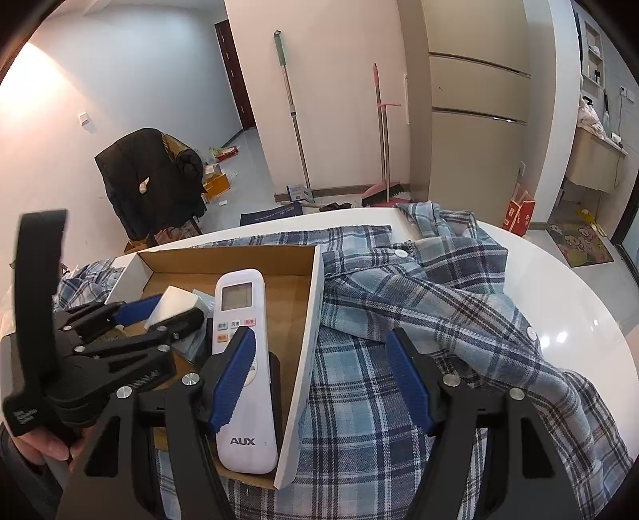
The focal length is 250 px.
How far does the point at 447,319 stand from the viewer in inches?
5.61

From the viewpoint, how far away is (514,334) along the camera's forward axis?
12.7cm

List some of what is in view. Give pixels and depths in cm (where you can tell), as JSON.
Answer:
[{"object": "blue plaid shirt", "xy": [419, 303], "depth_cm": 16.5}, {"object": "round white table", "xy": [578, 320]}, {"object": "remote", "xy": [247, 413], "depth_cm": 12.5}]

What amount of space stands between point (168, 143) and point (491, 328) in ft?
4.964

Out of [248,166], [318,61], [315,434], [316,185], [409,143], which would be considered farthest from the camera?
[248,166]

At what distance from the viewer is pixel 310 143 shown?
1.387m

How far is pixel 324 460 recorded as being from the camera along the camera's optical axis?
12.8 centimetres

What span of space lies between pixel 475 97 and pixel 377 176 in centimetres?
87.9

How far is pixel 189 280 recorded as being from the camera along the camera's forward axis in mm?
254

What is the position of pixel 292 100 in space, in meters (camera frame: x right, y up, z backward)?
(-0.149, 0.970, -1.187)

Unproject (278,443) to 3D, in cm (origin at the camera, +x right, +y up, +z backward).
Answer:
(-2.4, -10.5, -11.8)

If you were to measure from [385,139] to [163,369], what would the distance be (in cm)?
131.3

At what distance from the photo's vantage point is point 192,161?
113.7 centimetres

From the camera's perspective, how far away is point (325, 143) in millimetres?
1375

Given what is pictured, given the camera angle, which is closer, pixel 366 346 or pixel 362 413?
pixel 362 413

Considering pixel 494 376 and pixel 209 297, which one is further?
pixel 209 297

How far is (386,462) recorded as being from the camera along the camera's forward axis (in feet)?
0.394

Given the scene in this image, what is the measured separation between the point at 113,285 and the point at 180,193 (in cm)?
114.3
